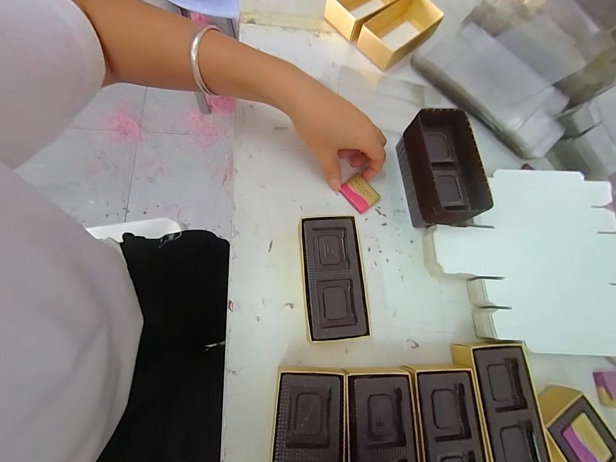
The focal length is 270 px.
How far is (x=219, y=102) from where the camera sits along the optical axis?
1159mm

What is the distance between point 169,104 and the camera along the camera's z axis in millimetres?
1135

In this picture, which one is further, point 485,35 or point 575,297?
point 485,35

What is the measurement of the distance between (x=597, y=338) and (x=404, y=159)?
0.260 m

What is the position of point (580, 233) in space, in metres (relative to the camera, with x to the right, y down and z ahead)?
(0.298, 0.002, 0.300)

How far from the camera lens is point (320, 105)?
0.795 ft

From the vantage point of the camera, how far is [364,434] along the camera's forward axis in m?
0.220

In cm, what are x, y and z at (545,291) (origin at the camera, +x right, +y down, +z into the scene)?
(24.4, 6.2, 28.2)

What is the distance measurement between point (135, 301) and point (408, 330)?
0.322 m

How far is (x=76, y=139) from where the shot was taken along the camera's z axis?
1.049m

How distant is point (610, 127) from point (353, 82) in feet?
1.043

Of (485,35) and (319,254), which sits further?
(485,35)

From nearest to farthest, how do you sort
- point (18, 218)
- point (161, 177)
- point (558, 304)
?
point (18, 218) < point (558, 304) < point (161, 177)

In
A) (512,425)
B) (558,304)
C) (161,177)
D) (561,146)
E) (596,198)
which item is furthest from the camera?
(161,177)

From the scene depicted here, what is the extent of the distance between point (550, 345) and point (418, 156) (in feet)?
0.726

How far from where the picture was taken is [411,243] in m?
0.308

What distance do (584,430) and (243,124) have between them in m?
0.450

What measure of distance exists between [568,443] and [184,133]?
1282 mm

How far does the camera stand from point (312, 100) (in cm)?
24.0

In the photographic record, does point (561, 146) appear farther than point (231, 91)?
Yes

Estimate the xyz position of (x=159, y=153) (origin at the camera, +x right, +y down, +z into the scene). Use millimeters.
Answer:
(-587, -307, 1084)

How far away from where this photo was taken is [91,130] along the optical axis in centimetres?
107.3

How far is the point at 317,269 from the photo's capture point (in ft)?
0.864
